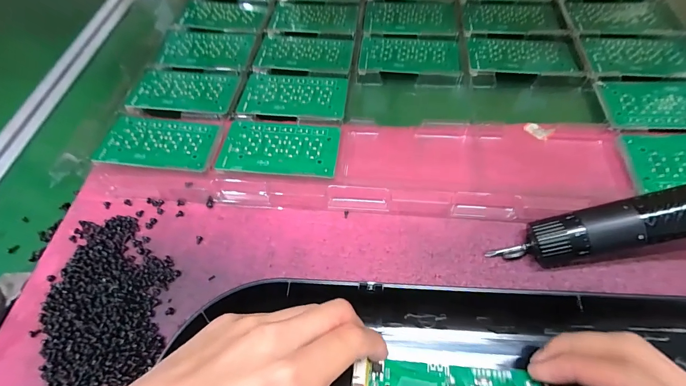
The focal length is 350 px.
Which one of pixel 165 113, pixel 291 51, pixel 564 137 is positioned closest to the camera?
pixel 564 137

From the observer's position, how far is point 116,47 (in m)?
0.429

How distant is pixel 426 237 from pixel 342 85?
0.600 feet

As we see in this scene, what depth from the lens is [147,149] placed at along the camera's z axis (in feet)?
1.059

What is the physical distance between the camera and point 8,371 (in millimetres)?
239

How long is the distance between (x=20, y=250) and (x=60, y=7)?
1026 millimetres

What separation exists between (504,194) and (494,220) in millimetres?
26

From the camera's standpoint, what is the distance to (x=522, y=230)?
0.887ft

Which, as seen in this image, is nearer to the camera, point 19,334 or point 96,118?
point 19,334

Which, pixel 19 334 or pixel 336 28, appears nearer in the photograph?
pixel 19 334

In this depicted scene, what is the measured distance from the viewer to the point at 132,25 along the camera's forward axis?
456 mm

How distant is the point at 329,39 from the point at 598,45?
288 mm

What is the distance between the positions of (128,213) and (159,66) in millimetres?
182

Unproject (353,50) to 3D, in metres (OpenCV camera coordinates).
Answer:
(0.012, -0.160, 0.390)

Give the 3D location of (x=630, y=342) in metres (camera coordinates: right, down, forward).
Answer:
(0.148, 0.077, 0.179)

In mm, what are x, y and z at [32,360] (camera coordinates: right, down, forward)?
(-216, 116, 241)

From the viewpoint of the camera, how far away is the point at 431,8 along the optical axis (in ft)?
1.385

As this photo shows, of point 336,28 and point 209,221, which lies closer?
point 209,221

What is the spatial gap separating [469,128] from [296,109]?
16.5 centimetres

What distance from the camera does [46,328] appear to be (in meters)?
0.252

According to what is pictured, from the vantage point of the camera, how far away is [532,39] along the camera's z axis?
382 mm

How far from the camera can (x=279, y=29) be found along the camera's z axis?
414 mm

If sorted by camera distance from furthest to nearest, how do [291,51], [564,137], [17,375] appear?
[291,51], [564,137], [17,375]
